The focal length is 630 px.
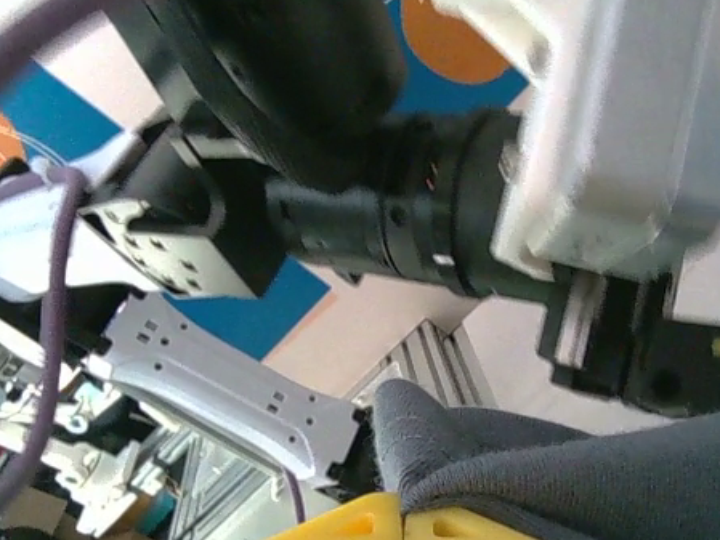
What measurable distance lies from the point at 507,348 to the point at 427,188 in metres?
0.50

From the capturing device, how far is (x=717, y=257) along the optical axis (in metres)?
0.51

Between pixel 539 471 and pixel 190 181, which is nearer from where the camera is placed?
pixel 539 471

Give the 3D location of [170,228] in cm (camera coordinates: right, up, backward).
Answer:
(-6.6, 1.4, -22.7)

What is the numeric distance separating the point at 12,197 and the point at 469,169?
0.27 metres

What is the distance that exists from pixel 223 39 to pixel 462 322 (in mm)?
631

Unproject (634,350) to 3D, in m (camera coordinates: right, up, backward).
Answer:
(0.069, -0.020, -0.154)

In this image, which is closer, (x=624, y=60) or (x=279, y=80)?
(x=624, y=60)

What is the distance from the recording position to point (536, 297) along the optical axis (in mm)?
174

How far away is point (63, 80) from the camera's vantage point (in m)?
0.67

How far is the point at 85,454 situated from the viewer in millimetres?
1343

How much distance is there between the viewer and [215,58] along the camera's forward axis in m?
0.16

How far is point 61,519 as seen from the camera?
8.691 feet

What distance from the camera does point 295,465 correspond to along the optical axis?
1.531 feet

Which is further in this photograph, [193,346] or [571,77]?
[193,346]

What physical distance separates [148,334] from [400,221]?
31.2 cm

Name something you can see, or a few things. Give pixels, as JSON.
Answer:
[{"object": "t-shirt", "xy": [658, 476]}]

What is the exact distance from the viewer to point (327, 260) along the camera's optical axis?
219mm
